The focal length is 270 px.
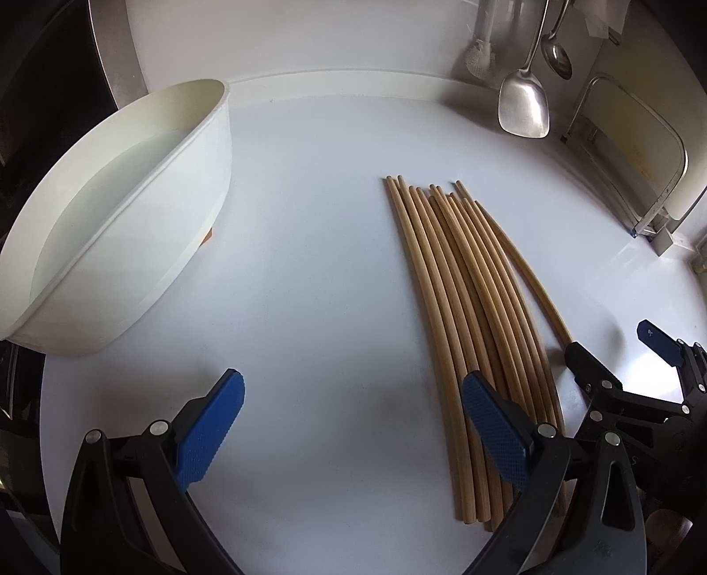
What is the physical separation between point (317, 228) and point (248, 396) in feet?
0.37

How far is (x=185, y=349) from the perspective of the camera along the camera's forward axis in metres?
0.13

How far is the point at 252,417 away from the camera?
0.12 m

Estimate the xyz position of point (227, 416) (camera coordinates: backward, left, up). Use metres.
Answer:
(-0.090, 0.048, -0.047)

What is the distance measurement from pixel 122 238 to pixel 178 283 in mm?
70

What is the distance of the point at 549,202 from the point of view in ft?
0.68

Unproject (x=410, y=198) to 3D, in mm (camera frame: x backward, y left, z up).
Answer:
(-185, -41, 70)

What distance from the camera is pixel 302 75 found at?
0.26 metres

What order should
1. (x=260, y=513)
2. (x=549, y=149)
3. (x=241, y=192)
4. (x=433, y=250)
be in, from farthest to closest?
(x=549, y=149) > (x=241, y=192) > (x=433, y=250) > (x=260, y=513)

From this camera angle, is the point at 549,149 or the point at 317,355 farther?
the point at 549,149

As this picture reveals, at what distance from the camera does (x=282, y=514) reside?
95 millimetres

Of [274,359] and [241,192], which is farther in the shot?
[241,192]

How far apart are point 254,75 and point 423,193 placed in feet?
0.96

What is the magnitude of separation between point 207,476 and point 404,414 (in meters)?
0.11

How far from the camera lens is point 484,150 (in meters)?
0.24

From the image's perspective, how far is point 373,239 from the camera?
0.563 ft

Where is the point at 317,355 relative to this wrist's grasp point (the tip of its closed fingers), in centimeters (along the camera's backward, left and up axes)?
(-0.5, 1.8, 0.4)

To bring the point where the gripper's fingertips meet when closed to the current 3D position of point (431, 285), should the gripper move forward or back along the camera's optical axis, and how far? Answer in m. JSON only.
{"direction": "forward", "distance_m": 0.021}

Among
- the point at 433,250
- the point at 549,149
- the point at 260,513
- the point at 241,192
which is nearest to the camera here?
the point at 260,513

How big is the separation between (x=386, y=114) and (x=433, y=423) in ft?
1.01

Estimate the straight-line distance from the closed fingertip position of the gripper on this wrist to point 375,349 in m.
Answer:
0.02

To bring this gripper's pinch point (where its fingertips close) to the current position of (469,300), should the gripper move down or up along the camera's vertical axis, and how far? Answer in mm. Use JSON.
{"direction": "up", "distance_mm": 32}

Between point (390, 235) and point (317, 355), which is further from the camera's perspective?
point (390, 235)

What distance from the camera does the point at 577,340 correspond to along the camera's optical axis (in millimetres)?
140

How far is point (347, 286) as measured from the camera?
155mm

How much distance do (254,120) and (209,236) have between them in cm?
18.8

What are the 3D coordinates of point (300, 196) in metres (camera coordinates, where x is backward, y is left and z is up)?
(-0.190, 0.039, 0.074)
